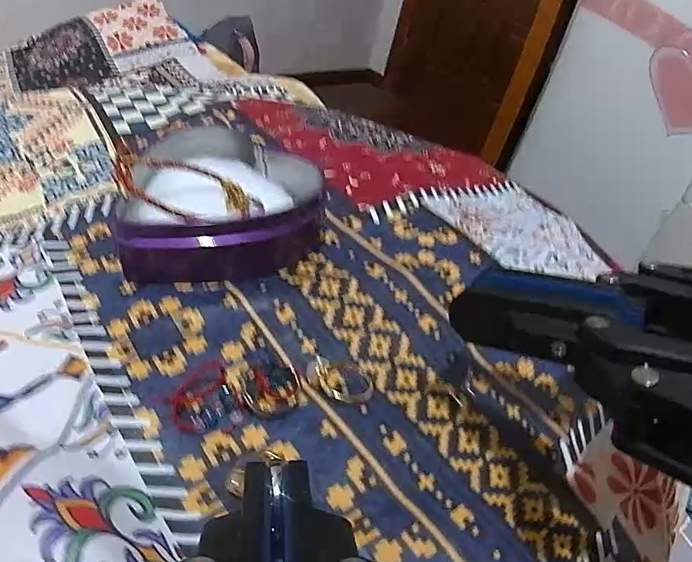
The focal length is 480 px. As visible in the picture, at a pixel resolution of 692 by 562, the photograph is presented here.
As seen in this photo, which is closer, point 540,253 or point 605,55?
point 540,253

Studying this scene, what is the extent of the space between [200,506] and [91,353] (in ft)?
0.264

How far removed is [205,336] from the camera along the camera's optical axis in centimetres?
18.6

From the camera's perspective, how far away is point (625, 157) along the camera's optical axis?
3.167ft

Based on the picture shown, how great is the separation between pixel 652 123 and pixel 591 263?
0.887m

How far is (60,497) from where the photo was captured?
0.357 feet

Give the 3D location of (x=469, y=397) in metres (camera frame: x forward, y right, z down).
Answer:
(0.181, 0.050, 0.045)

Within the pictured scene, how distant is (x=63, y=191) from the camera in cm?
24.3

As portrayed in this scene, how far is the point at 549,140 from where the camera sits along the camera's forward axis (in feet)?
3.672

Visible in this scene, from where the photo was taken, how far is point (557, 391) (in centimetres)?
19.3

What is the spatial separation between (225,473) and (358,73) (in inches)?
90.18

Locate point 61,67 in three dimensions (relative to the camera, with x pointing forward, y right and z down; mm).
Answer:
(557, -396, -335)

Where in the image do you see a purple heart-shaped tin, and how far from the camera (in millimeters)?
(218, 244), 196 millimeters

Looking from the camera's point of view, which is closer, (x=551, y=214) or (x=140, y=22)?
(x=551, y=214)

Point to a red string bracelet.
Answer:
(205, 394)

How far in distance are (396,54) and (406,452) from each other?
2.221m

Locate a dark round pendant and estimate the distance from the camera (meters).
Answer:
(275, 393), 0.171 meters

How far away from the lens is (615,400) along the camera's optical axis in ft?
0.310

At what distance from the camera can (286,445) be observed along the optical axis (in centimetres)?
15.6

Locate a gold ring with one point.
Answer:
[344,383]

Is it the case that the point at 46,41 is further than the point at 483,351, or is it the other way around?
the point at 46,41
